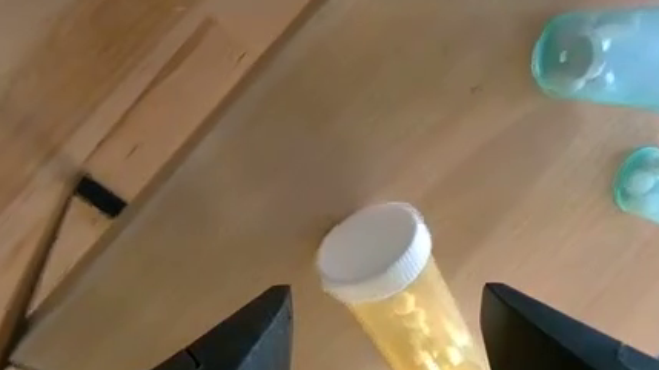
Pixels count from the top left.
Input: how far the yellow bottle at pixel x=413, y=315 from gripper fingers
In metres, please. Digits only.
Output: 0.005
